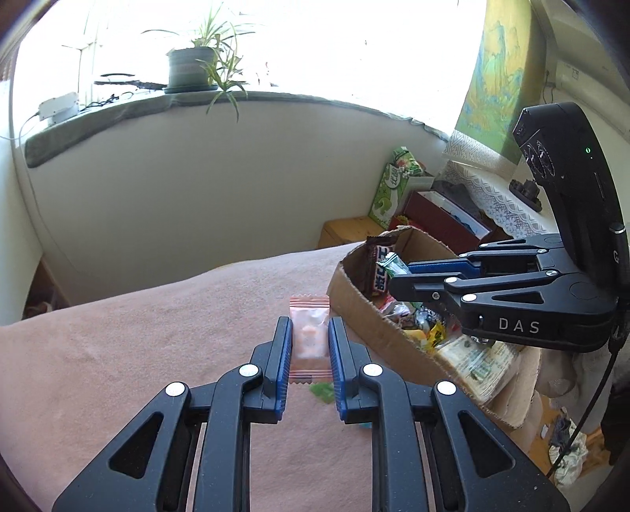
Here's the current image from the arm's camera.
Comparing the point at (271, 411) and the point at (469, 364), the more distant object is the point at (469, 364).
Of the point at (484, 112) and the point at (441, 351), the shallower in depth is the point at (441, 351).
The point at (441, 351) lies at a distance from the point at (484, 112) of about 1319 millimeters.
The range offset of the point at (293, 251) beyond the point at (170, 281) is 211 millimeters.
The point at (435, 266) sits 157 millimeters from the camera.
